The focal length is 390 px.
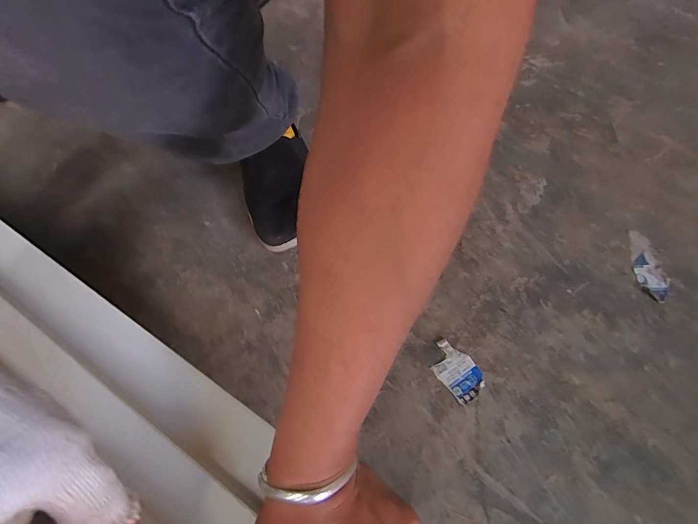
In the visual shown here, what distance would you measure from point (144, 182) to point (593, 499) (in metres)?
0.660

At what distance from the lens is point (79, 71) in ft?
0.531

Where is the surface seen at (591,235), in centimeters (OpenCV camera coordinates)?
(33.1, -3.7, 52.7)

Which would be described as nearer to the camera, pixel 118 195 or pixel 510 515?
pixel 510 515

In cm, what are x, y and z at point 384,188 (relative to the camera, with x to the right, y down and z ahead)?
(1.5, -3.0, 15.8)

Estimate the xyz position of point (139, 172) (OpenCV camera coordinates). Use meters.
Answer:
(-0.298, -0.128, 0.550)

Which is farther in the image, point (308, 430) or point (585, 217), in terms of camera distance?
point (585, 217)

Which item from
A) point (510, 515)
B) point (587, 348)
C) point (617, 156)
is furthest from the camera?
point (617, 156)

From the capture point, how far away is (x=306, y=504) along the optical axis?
0.725ft

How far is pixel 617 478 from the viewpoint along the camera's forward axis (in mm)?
401

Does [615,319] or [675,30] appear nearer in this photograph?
[615,319]

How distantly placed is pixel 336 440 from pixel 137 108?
8.03 inches

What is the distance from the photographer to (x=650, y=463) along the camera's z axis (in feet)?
1.333

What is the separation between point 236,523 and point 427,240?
21.6cm

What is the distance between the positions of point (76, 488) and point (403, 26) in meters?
0.230

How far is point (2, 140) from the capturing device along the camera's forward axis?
1.872ft

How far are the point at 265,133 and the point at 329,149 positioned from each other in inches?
11.06

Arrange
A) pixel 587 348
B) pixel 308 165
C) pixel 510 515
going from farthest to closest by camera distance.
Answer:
pixel 587 348
pixel 510 515
pixel 308 165

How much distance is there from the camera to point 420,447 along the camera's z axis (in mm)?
406

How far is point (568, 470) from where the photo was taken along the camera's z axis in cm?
40.2

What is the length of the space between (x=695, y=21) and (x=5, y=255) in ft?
3.559

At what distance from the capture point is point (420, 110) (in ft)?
0.474

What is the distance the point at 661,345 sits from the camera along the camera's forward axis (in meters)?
0.465
